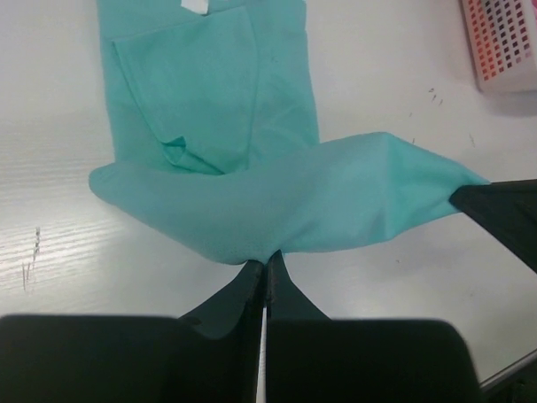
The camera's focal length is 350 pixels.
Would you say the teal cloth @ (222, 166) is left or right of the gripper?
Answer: left
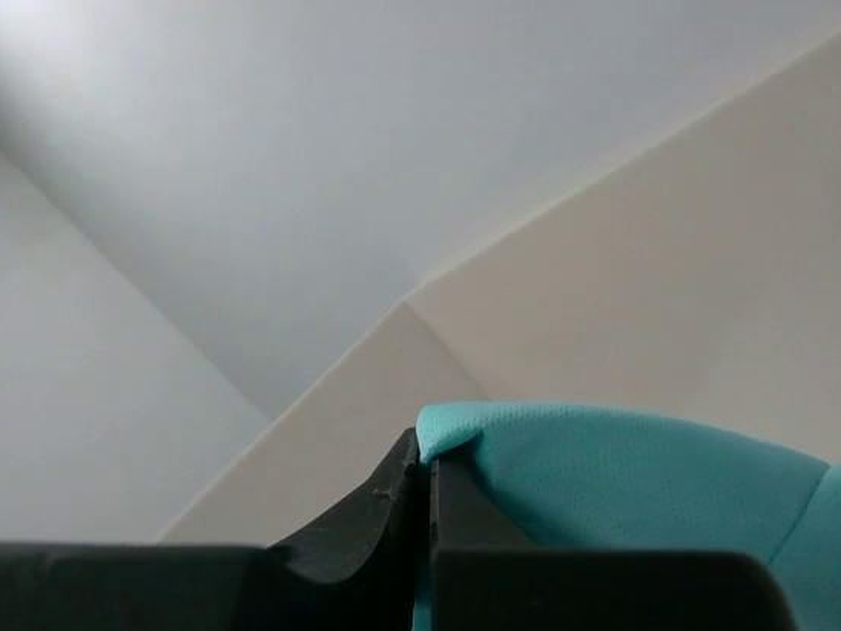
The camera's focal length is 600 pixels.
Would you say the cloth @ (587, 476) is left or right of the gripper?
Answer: right
